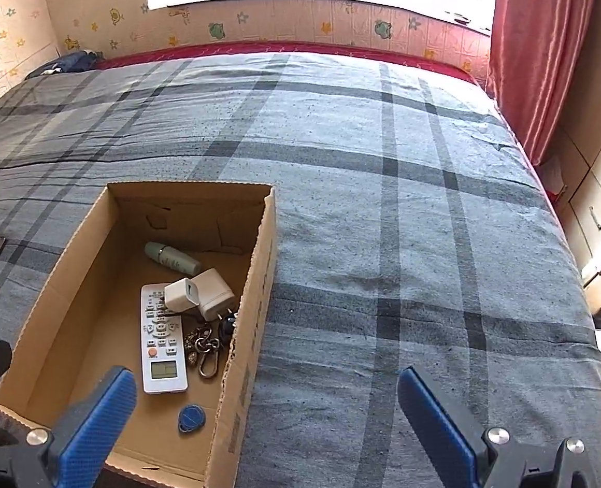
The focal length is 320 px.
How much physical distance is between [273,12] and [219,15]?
0.787 feet

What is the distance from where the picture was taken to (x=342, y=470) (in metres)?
0.247

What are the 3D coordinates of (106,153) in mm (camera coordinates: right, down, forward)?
(-429, -216, 604)

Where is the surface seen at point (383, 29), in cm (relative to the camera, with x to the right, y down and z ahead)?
(36.0, -89.4, 107.3)

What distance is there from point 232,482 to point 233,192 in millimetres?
297

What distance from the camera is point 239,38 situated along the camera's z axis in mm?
1188

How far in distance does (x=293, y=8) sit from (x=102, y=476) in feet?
4.920

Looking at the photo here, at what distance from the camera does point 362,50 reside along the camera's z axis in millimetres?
1130

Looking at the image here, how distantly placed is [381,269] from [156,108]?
68.5cm

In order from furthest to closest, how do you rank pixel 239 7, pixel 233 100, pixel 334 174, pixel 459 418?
pixel 239 7, pixel 233 100, pixel 334 174, pixel 459 418

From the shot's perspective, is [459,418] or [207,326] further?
[207,326]

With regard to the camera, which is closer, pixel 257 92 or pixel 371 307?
pixel 371 307

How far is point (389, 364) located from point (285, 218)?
247 mm

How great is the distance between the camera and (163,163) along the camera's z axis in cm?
55.6

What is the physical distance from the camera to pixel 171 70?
0.862 meters

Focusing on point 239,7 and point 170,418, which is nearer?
point 170,418

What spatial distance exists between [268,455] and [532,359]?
1.124 ft

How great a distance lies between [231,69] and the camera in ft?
2.704

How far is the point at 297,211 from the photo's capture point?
470 mm

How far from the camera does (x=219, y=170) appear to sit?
532mm

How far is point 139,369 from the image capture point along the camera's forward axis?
305 mm

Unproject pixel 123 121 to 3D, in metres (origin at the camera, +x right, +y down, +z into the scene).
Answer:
(-0.445, -0.331, 0.692)

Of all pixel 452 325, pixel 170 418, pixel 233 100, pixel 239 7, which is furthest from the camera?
pixel 239 7
